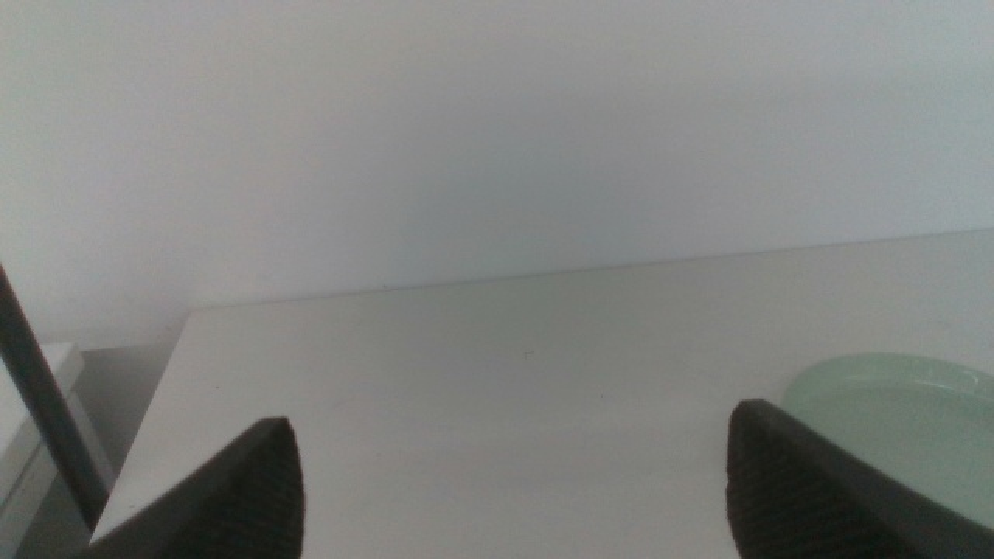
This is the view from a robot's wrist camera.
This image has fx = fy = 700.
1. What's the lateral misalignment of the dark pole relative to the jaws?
25.6cm to the left
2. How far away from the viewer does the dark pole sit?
37.6cm
